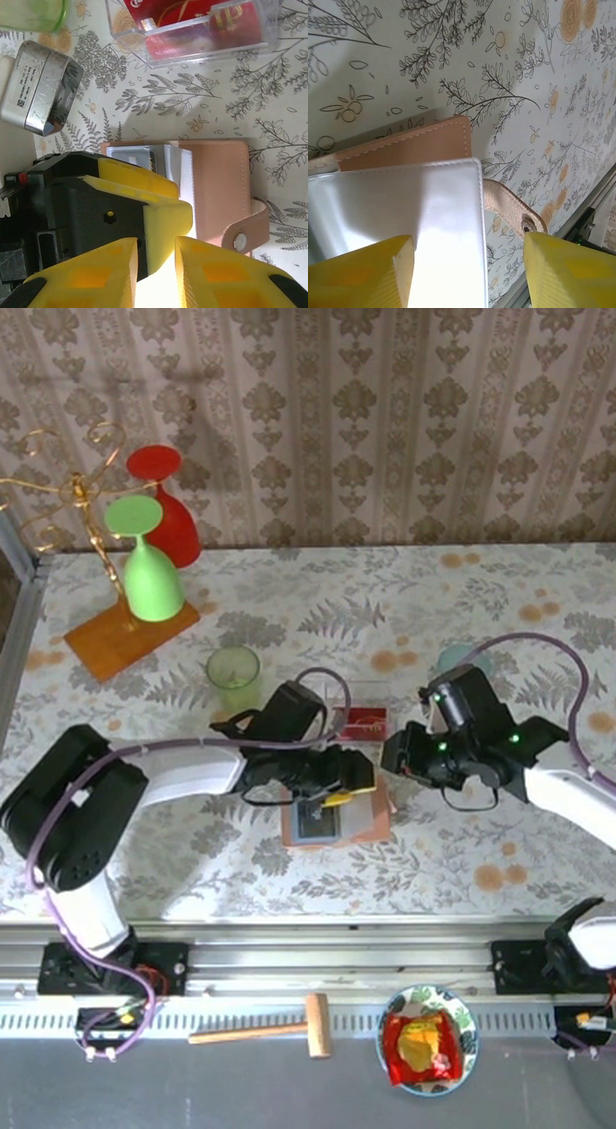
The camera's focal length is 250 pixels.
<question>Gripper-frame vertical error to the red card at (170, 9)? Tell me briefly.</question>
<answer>About 0.089 m up.</answer>
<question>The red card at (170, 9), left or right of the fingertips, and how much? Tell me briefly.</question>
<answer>Should be 0.011 m right.</answer>
